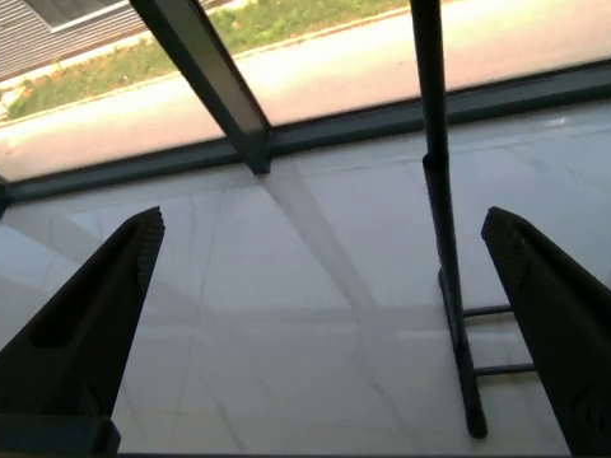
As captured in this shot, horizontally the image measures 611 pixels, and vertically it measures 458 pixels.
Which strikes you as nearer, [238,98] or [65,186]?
[238,98]

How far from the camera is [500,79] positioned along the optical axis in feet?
3.092

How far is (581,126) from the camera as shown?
0.862 m

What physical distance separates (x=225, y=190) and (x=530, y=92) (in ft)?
2.394

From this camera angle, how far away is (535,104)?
901 millimetres

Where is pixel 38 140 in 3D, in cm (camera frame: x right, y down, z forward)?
(-82.9, -27.5, 124.5)

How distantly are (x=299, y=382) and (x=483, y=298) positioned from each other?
40.9 centimetres

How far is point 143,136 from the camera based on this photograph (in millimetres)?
1184

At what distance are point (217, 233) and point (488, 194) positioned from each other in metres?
0.629

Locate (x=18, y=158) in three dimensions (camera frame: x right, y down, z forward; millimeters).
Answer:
(-922, -227, 1283)

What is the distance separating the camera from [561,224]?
82.8 cm

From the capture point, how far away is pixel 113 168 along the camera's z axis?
121.1cm

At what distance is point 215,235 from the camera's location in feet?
3.407

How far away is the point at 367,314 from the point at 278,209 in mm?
329

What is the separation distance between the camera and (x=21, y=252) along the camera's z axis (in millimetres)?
1253

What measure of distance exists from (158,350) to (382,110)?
79.2 cm

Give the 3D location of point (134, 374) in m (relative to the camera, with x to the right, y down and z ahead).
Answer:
(-0.421, 0.358, 0.995)

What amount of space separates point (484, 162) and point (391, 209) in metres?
0.216

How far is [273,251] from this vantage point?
98.1cm

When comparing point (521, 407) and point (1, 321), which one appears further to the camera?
point (1, 321)
